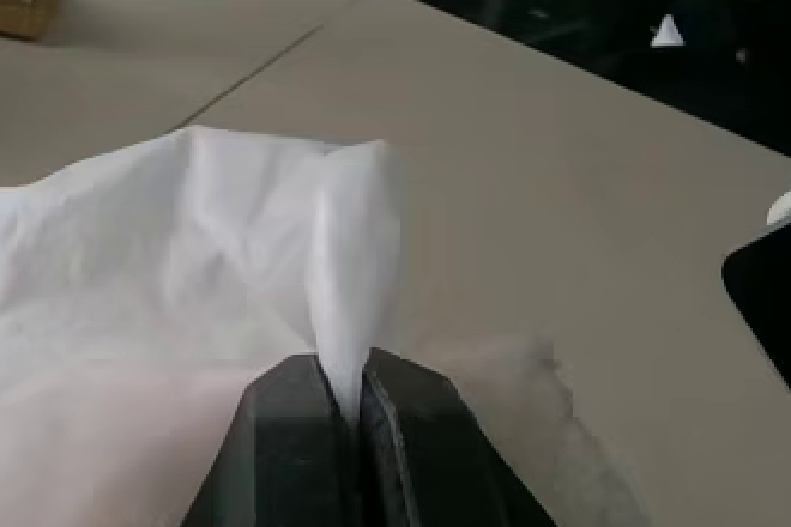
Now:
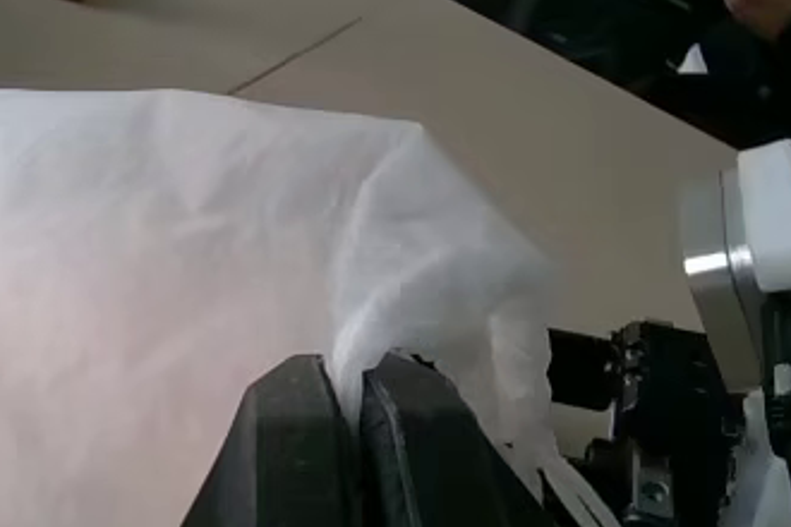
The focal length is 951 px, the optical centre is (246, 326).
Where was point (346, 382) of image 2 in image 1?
on the gripper
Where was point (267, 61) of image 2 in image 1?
[224, 83]
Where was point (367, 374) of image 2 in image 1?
on the gripper
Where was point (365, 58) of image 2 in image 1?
[325, 70]
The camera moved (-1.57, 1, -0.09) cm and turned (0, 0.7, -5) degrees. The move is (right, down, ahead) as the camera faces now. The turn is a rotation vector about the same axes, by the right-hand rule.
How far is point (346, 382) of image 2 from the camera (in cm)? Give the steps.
Match in image 1: it moves with the camera, so can't triangulate
Depth ≈ 9.0 cm
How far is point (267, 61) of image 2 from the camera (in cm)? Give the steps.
Match in image 1: (224, 83)
Lens distortion: small
Corrected for the turn = (224, 83) rotated by (0, -0.7, 5) degrees = (234, 81)
Parallax in x = 234 − 267 = -33 px
Pixels from centre = 234 − 246 = -12 px
Depth = (focal length × move right − pixels from centre × move ahead) ÷ parallax = (951 × (-1.57) − (-12) × (-0.09)) ÷ (-33) = (-1493.07 − 1.08) ÷ (-33) = -1494.15 ÷ (-33) = 45.3 cm
